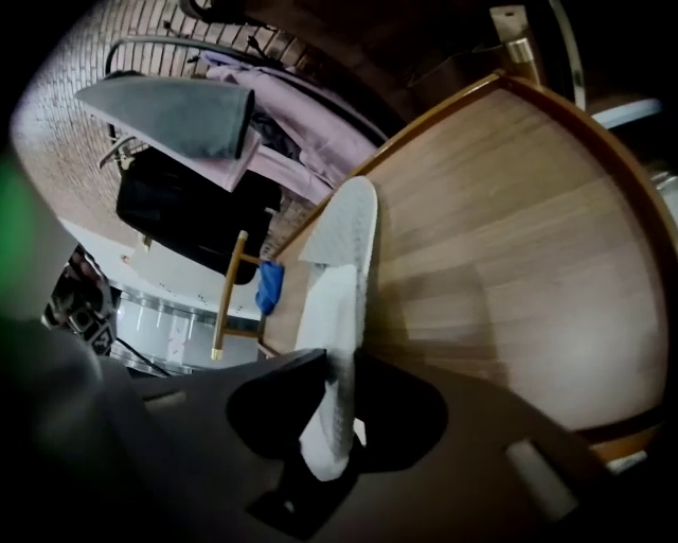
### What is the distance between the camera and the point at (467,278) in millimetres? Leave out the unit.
84

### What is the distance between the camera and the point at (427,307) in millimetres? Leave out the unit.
100

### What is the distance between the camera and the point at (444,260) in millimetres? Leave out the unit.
99

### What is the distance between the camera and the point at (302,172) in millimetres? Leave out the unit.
362

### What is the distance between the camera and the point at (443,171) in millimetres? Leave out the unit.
113

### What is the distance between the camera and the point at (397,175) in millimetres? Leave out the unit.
158

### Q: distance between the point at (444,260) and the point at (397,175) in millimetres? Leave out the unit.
116

